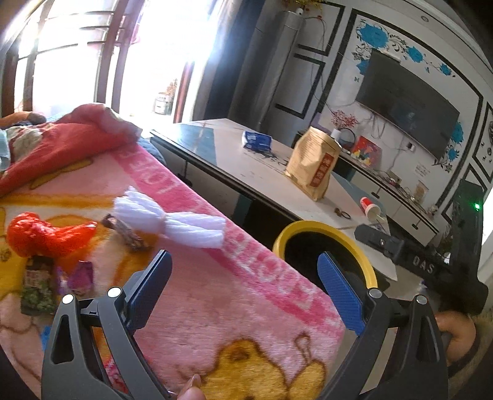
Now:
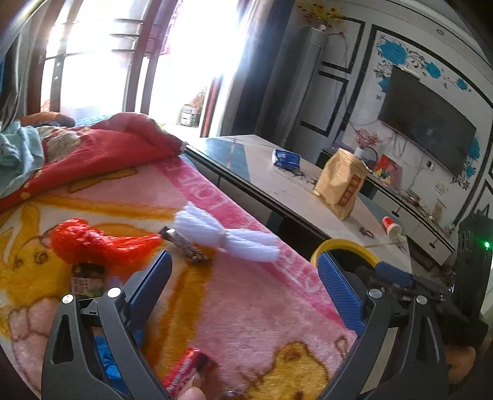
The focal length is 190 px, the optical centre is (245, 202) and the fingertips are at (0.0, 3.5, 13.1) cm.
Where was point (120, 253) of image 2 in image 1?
[60, 243]
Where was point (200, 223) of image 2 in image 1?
[138, 208]
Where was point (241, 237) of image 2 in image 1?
[182, 221]
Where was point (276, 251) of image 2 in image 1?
[219, 236]
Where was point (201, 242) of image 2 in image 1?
[142, 229]
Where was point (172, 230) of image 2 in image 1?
[113, 218]
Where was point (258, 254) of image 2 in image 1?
[200, 239]
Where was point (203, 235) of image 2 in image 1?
[141, 221]
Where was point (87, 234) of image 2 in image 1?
[34, 226]
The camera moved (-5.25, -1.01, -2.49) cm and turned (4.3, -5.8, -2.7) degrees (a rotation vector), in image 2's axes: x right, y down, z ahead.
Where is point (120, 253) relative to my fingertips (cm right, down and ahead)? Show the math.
Match in image 1: (60, 243)
Lens distortion: too large to triangulate
Estimated depth ~ 16.2 cm
Right of the camera ~ -13.0 cm
Down from the camera ~ 5.4 cm
Offset = (right, down, depth) - fingertips = (-13.0, 5.4, 16.2) - (0.0, 3.5, 13.1) = (-13.0, 1.9, 3.1) cm
Between the fingers? no
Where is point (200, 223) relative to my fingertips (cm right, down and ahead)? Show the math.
Match in image 1: (138, 208)
Lens distortion: too large to triangulate
Estimated depth ~ 24.4 cm
Right of the camera ~ -5.9 cm
Down from the camera ~ 2.8 cm
Offset = (right, down, depth) - fingertips = (-5.9, 2.8, 24.4) - (0.0, 3.5, 13.1) = (-5.9, -0.7, 11.3) cm
Between the fingers? no
